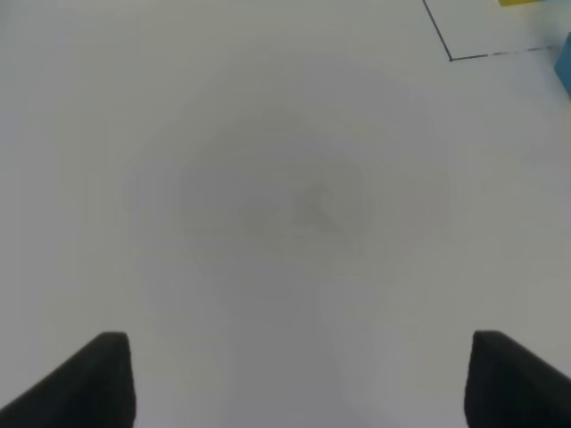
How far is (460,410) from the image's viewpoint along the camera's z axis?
1.085ft

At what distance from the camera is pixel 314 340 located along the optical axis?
363mm

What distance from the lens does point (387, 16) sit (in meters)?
0.548

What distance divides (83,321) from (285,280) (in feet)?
0.470

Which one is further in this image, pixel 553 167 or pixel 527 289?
pixel 553 167

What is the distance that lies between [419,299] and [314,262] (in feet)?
0.255

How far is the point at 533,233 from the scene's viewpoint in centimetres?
39.8

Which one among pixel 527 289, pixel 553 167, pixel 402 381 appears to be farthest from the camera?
pixel 553 167

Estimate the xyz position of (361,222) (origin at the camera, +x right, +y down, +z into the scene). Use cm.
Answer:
(5.9, 0.9, 41.3)

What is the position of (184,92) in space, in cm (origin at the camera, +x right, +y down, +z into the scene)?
(-9.3, -11.0, 50.6)

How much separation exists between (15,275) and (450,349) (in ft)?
1.028

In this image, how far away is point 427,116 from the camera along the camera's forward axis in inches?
18.49

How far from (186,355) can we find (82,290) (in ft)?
0.313

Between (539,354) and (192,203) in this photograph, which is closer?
(539,354)

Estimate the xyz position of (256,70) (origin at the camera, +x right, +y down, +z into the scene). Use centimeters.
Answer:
(-2.7, -13.3, 51.6)

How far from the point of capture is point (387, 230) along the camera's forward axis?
40.7 cm

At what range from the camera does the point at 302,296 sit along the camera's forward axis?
0.381 metres

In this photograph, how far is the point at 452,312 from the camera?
1.206 ft

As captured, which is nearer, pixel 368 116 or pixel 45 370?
pixel 45 370

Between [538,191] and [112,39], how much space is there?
0.424 metres

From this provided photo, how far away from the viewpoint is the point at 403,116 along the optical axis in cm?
47.1

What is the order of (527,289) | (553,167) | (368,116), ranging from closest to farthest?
(527,289), (553,167), (368,116)

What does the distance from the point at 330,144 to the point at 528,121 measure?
0.166 meters
